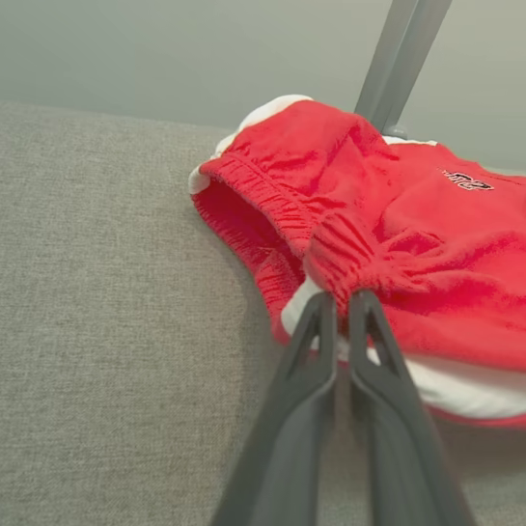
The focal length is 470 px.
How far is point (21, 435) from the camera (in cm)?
16.4
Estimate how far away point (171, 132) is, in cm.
33.4
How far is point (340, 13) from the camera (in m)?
0.56
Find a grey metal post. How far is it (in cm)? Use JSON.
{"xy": [412, 25], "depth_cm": 59.2}
